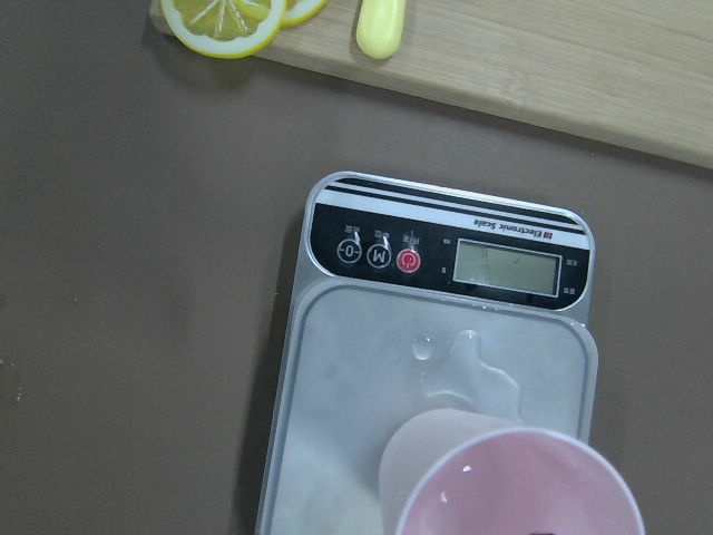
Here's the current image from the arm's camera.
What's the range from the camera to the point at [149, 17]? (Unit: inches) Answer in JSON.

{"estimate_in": 10.4}

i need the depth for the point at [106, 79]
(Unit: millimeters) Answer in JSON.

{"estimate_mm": 260}

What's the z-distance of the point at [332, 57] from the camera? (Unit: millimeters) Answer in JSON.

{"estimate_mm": 257}

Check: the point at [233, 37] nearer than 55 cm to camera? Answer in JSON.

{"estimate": true}

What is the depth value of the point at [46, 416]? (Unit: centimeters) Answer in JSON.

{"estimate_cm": 24.7}

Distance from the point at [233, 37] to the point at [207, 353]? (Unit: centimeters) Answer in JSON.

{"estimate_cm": 15.3}

